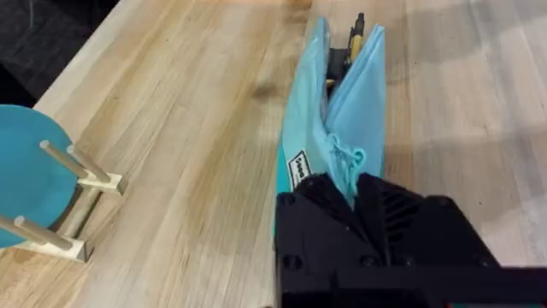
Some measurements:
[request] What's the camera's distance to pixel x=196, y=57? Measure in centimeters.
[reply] 42.0 centimeters
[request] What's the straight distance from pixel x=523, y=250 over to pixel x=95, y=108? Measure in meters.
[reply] 0.462 meters
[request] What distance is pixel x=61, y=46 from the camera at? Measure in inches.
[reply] 71.9 inches
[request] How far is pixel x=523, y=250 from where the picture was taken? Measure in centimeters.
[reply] 25.7 centimeters
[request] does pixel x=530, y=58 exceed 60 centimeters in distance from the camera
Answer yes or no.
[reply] No
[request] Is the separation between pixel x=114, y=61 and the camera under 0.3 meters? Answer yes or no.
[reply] No
